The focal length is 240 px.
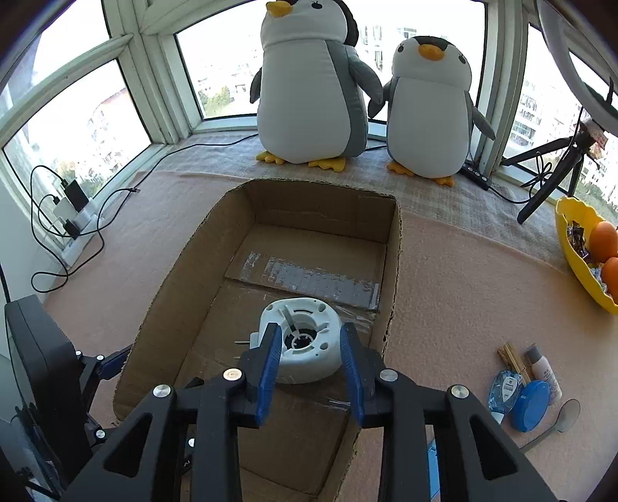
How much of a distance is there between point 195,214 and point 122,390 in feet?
0.839

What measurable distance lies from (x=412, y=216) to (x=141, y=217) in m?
0.421

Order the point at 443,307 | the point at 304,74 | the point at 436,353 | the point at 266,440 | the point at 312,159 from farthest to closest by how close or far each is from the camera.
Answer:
the point at 312,159, the point at 304,74, the point at 443,307, the point at 436,353, the point at 266,440

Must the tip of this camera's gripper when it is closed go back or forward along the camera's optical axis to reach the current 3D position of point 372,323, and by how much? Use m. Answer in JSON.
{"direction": "forward", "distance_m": 0.063}

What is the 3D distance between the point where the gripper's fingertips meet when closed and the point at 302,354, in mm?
21

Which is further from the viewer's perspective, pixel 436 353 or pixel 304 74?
pixel 304 74

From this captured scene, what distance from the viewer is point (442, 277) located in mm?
213

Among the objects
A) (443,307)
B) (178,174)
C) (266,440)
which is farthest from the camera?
(178,174)

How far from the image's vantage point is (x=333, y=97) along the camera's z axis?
0.254m

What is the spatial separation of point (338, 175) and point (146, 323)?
0.972ft

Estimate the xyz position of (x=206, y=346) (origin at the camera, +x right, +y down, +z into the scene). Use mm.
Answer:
(-95, 72, 197)

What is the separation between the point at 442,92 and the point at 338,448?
37.4cm

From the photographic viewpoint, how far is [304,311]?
15.4 cm

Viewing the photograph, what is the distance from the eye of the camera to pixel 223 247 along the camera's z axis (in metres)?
0.231

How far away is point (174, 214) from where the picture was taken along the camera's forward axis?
1.050 feet

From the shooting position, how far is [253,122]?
1.465ft

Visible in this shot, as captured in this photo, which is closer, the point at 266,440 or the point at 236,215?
the point at 266,440

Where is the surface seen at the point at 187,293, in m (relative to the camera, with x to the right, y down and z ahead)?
(-0.109, 0.023, 0.192)

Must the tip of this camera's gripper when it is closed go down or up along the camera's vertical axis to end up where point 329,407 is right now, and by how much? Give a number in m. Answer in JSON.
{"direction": "down", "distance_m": 0.070}

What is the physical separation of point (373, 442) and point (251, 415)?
0.136 m

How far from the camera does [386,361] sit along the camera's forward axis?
17.8cm

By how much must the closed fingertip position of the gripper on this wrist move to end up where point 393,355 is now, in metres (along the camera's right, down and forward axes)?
(0.068, 0.036, 0.050)

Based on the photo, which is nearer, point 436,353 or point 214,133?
point 436,353

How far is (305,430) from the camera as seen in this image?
0.490 feet

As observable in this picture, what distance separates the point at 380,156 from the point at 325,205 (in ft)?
0.640

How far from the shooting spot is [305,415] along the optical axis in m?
0.156

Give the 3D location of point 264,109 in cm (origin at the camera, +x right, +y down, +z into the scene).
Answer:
(-6.9, -23.6, 29.4)
